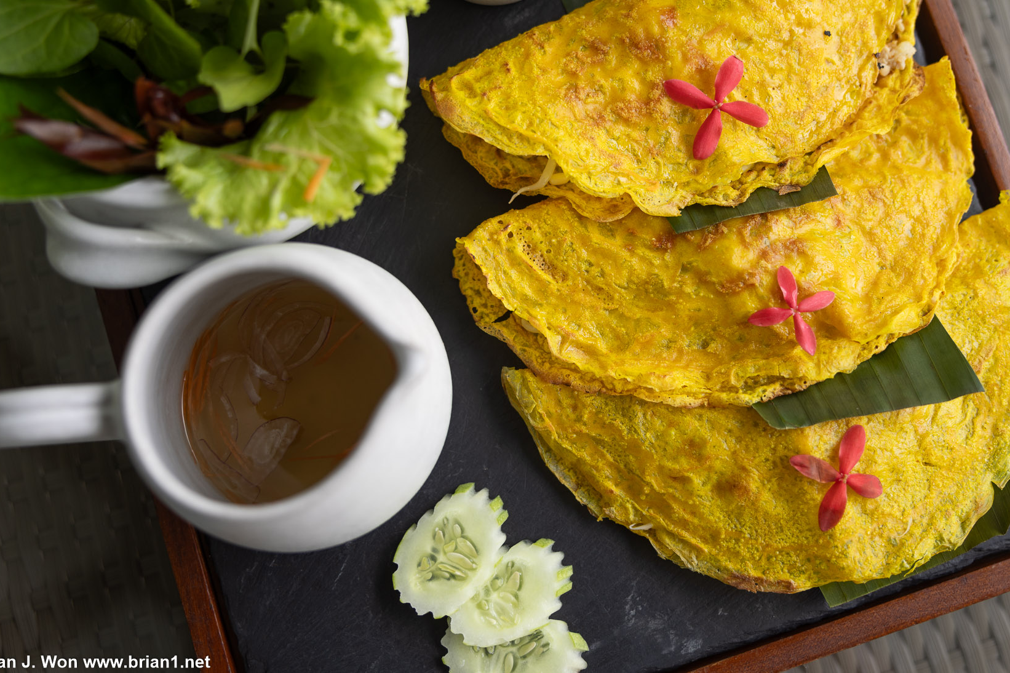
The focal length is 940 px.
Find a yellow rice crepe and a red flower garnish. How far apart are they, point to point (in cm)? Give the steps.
Yellow rice crepe: at (748, 465), depth ≈ 32.7 cm
Red flower garnish: at (839, 478), depth ≈ 31.8 cm
Offset in the image plane ≈ 2.9 cm
Depth offset = 32.7 - 31.8 = 0.9 cm
Straight-line distance = sqrt(offset in the image plane^2 + depth offset^2) = sqrt(2.9^2 + 0.9^2) = 3.0 cm
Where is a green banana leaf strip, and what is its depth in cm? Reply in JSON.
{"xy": [882, 383], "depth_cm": 32.4}
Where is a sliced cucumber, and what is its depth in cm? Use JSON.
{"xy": [450, 551], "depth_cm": 31.7}
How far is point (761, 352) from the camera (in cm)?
32.4
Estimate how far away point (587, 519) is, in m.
0.329
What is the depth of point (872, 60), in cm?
33.3
